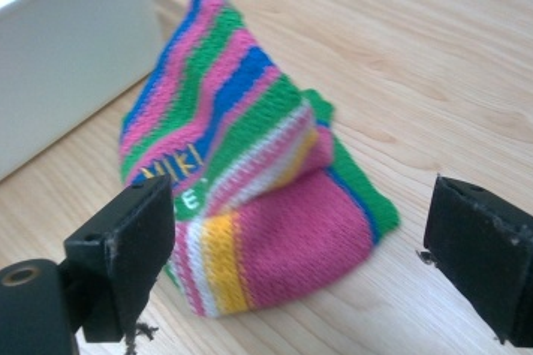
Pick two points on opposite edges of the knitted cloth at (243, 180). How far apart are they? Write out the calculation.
Physical size: about 14.9 cm
Edge pixels: (163, 51), (312, 290)
Apparent size = sqrt((312 - 163)^2 + (290 - 51)^2) = 282 px
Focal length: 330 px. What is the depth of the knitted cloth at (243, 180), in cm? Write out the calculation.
Distance from the camera = focal length * physical size / apparent size = 330 * 14.9 / 282 = 17.4 cm
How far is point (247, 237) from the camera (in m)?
0.148
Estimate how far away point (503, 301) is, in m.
0.068
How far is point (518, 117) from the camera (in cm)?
23.5
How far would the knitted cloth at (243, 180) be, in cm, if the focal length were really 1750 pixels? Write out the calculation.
Distance from the camera = focal length * physical size / apparent size = 1750 * 14.9 / 282 = 92.5 cm
